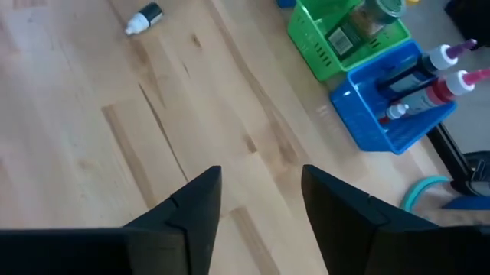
Suppose the camera faces due south. Is the white cap near [441, 60] on the west or east side of the small white bottle near [148, 15]? Format: JSON -> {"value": "west"}
A sideways reach starts at the white cap near [441, 60] and ends at the small white bottle near [148, 15]. Which image direction is that, left or right? Format: JSON -> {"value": "left"}
